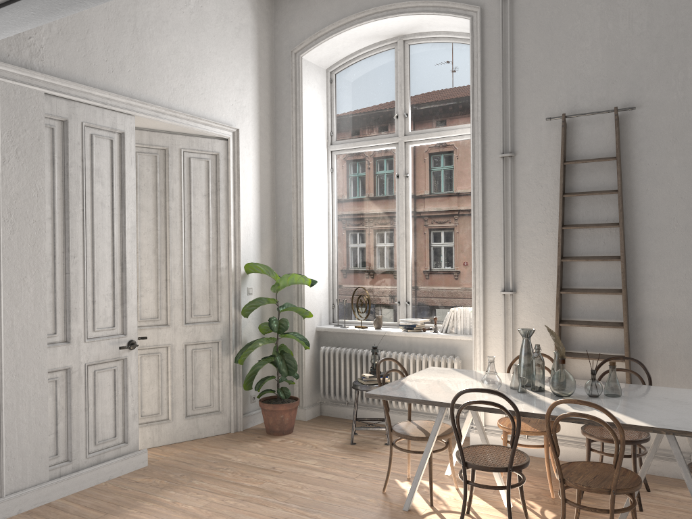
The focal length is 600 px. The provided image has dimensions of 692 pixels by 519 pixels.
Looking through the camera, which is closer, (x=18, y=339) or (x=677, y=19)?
(x=18, y=339)

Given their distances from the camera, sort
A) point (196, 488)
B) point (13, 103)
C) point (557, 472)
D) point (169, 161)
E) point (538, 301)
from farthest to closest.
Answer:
1. point (169, 161)
2. point (538, 301)
3. point (196, 488)
4. point (13, 103)
5. point (557, 472)

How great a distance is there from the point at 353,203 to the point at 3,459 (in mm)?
3945

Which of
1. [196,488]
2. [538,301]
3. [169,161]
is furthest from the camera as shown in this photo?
[169,161]

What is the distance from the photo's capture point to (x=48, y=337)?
4.18 m

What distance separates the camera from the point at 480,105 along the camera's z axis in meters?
5.15

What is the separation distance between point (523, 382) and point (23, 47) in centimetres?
396

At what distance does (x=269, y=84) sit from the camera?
6.28m

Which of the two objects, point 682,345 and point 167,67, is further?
point 167,67

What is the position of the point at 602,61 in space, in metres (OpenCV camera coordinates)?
(2.01, -1.59, 4.69)

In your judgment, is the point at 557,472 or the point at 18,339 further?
the point at 18,339

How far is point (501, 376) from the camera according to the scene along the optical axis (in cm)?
440

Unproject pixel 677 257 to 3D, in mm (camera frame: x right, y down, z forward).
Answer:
(2456, -51, 4440)

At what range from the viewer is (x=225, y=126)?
563cm

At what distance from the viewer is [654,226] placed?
4.51m

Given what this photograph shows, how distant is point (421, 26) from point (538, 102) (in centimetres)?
155

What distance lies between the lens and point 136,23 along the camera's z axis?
4799mm

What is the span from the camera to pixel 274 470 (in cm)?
469

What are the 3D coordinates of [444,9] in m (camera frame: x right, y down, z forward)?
(0.88, -2.28, 5.35)

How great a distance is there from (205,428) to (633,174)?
168 inches

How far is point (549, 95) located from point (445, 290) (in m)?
2.04

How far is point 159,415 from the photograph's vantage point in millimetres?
5360

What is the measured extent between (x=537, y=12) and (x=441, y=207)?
1.92 m
